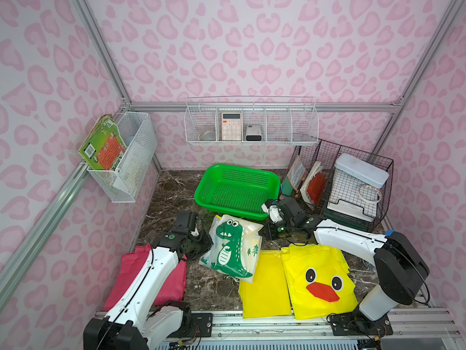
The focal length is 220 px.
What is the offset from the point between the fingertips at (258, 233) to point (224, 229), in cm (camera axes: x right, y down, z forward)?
-13.0, -1.6, 0.5
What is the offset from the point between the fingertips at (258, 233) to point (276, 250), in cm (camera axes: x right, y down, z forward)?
8.1, 8.5, 6.7
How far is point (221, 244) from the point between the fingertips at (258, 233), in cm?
14.7
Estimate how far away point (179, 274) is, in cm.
83.4
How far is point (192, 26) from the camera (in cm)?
76.6
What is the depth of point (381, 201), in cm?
82.6
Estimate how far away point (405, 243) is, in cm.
47.7
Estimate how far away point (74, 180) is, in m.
0.660
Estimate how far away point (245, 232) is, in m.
0.840
